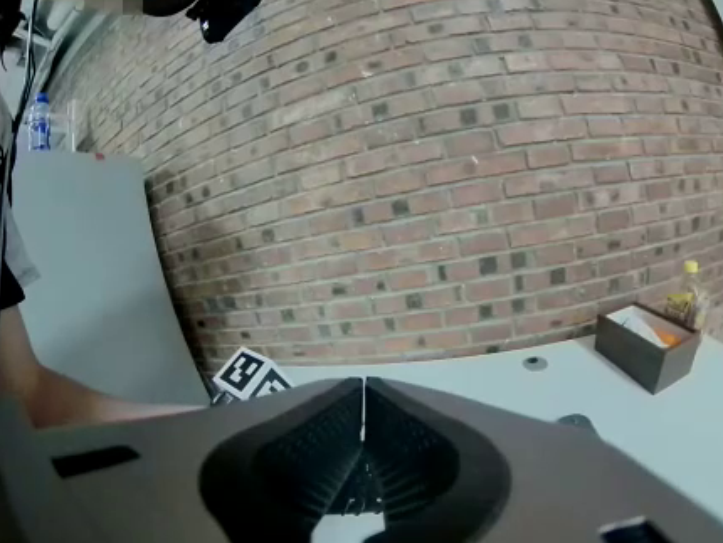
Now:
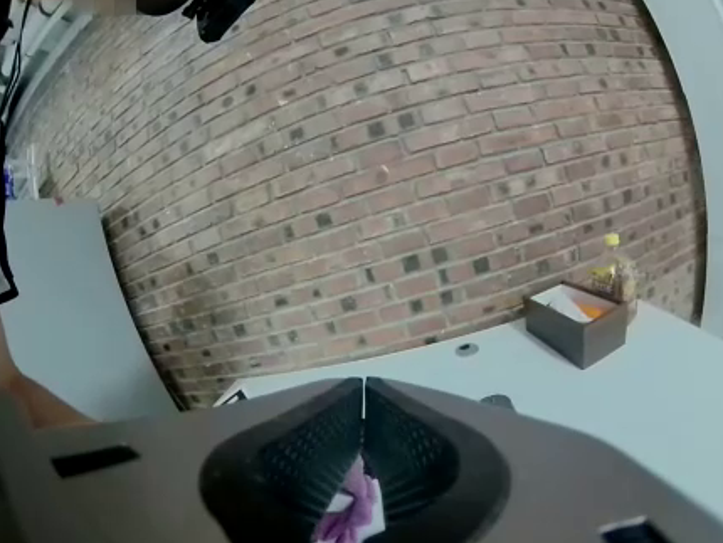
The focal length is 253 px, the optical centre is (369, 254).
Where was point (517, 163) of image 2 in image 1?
[604, 174]
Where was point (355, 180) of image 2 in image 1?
[440, 168]
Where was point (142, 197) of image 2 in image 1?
[192, 162]
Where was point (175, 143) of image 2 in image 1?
[237, 107]
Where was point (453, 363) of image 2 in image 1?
[523, 377]
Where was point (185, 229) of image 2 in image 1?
[239, 201]
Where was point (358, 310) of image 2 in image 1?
[423, 309]
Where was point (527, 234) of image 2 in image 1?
[605, 249]
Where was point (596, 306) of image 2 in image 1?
[670, 333]
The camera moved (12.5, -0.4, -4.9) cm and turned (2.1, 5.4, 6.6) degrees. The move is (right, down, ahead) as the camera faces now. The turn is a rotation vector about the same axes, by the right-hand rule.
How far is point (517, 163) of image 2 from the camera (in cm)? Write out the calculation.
Match in image 1: (604, 174)
Lens distortion: too large to triangulate
Estimated depth ≈ 58.9 cm
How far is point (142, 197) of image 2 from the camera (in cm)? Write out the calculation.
Match in image 1: (192, 162)
Lens distortion: too large to triangulate
Estimated depth ≈ 67.2 cm
